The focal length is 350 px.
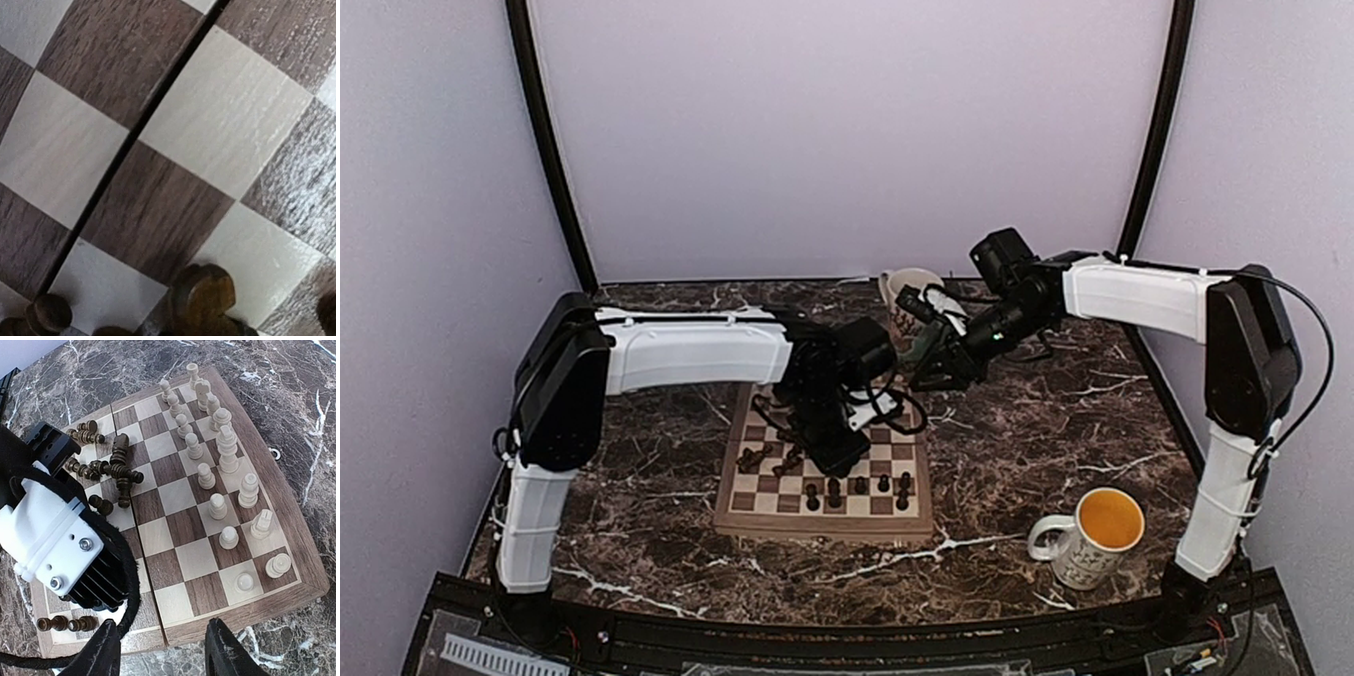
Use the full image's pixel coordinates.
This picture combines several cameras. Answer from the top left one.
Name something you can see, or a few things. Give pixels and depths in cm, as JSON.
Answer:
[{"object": "board", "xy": [219, 110], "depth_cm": 7.5}]

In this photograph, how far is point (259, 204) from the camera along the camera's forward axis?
0.081 metres

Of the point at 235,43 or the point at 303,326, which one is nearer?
the point at 235,43

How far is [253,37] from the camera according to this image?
0.230 ft

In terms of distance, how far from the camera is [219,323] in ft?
0.259

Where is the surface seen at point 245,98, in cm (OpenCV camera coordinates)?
(1.7, -1.5, 7.4)

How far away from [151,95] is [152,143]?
11mm

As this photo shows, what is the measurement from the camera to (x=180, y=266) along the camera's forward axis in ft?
0.287

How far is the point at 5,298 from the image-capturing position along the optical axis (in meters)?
0.096

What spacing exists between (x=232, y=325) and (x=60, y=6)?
0.289 feet

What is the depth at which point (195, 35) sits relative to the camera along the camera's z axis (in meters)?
0.071

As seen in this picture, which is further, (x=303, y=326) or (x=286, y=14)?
(x=303, y=326)

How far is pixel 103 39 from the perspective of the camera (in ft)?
0.240

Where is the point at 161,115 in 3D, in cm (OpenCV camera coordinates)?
(-0.2, -1.2, 7.7)

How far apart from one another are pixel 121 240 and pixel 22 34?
0.056 m

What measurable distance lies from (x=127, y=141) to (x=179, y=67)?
0.021 m

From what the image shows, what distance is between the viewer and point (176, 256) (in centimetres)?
8.7
